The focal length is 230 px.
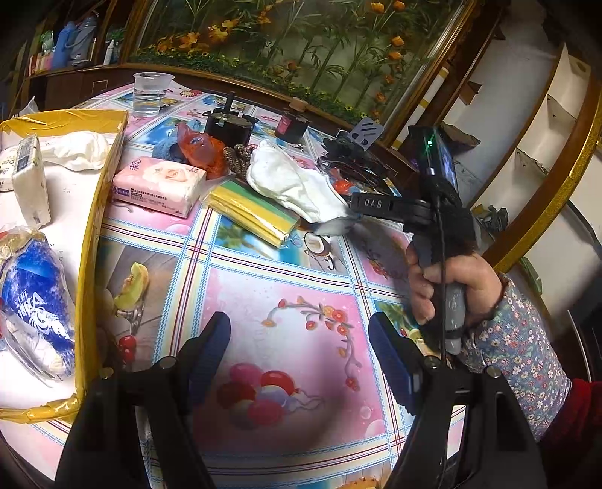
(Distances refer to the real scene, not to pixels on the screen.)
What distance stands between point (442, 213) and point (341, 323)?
0.126 m

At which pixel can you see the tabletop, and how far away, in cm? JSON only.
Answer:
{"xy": [294, 301], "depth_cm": 17.5}

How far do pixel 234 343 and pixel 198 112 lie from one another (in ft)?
1.481

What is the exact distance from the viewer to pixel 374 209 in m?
0.203

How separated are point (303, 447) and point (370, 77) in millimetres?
1653

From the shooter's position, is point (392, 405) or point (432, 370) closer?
point (432, 370)

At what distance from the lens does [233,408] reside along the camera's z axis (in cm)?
10.2

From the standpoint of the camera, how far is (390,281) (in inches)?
9.92

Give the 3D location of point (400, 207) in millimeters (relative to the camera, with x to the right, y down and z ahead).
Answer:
(87, -39, 183)

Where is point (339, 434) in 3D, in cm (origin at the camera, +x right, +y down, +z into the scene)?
(2.5, 11.5, 11.2)

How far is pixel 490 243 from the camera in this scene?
101.4 cm

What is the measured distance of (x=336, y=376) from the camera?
143 mm

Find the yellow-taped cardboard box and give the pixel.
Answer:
(94, 210)

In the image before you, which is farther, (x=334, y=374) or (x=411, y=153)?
(x=411, y=153)

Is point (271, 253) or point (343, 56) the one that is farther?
point (343, 56)

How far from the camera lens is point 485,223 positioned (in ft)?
3.341

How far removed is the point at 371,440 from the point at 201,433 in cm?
11.0

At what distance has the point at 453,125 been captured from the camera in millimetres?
1308

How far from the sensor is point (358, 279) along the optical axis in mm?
228
